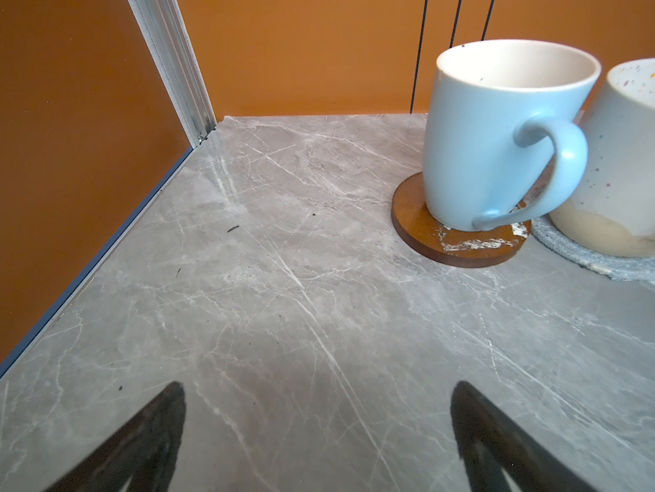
Q1. depth of the brown disc at pixel (x=416, y=222)
(in centimeters)
A1. 23.3 cm.

Q2. I need to know which of the spot at (x=501, y=59) and the spot at (x=414, y=430) is farther from the camera.
A2. The spot at (x=501, y=59).

Q3. Checking: how far is the brown disc at pixel (x=416, y=222) from the grey woven round at pixel (x=616, y=263) (centimeters)?
A3. 13.8 cm.

Q4. In terms of distance to the camera, which is greater: the spot at (x=59, y=376) or the spot at (x=308, y=183)?
A4. The spot at (x=308, y=183).

Q5. Which one's nearer, the spot at (x=144, y=386) or the grey woven round at pixel (x=616, y=263)?
A5. The spot at (x=144, y=386).

Q6. The spot at (x=414, y=430) to the spot at (x=71, y=391), how far (centimeters)?
A6. 21.4 cm.

Q7. Guess how far the spot at (x=421, y=394) is from the lens. (in centimeters)
A7. 16.1 cm.

Q8. Quick check: how far is the spot at (x=144, y=386) from the spot at (x=501, y=59) (centimeters)?
A8. 31.2 cm.

